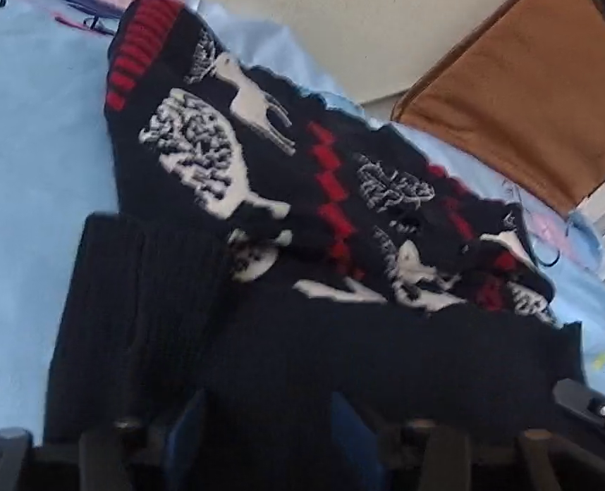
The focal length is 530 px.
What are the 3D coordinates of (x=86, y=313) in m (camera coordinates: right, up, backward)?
(-0.064, -0.020, -0.146)

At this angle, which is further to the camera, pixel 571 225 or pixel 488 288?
pixel 571 225

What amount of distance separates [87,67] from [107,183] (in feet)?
0.30

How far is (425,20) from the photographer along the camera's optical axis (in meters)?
0.44

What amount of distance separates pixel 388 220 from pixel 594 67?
38.7 centimetres

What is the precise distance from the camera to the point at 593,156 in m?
0.60

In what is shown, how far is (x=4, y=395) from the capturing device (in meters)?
0.12

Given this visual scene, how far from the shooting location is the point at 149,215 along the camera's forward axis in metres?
0.19

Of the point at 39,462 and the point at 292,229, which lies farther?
the point at 292,229

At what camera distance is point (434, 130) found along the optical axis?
0.50 meters

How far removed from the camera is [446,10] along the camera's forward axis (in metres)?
0.43

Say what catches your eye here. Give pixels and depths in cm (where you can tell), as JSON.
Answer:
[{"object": "brown cushion", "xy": [539, 105], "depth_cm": 51.3}, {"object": "small sweater", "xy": [264, 189]}]

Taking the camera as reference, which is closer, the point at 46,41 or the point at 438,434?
the point at 438,434

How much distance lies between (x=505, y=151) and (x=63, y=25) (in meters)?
0.47

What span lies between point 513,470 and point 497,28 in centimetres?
45.1

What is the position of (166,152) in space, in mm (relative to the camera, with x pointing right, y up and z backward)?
(-54, 37, -203)

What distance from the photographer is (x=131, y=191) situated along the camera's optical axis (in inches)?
7.57

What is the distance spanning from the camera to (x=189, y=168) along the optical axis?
0.663 feet
